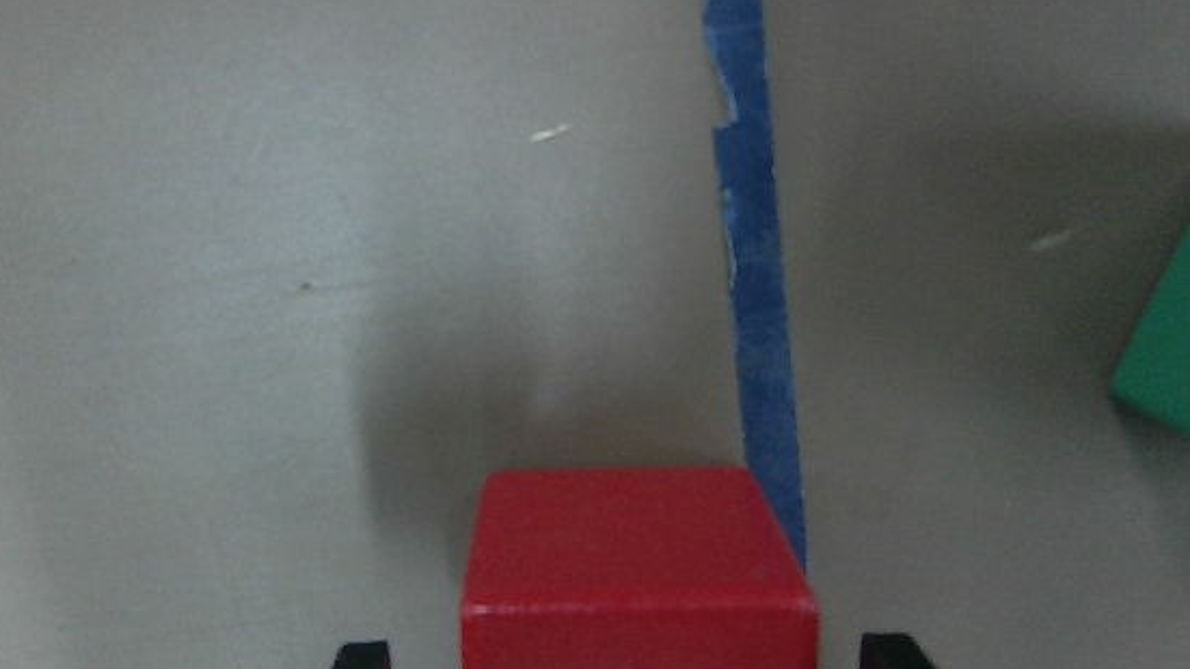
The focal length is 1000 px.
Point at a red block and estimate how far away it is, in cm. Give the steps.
Location: (640, 609)
Opposite edges: (463, 651), (815, 651)
Size in pixels = 815 − 463 = 352 px
Real size ≈ 4.8 cm
Distance = focal length × real size ÷ size in pixels = 1000 × 4.8 ÷ 352 = 13.6 cm
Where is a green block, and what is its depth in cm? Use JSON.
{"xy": [1173, 370], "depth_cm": 16.2}
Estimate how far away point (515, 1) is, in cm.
16.5
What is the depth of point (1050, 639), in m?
0.191
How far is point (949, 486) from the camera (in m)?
0.184
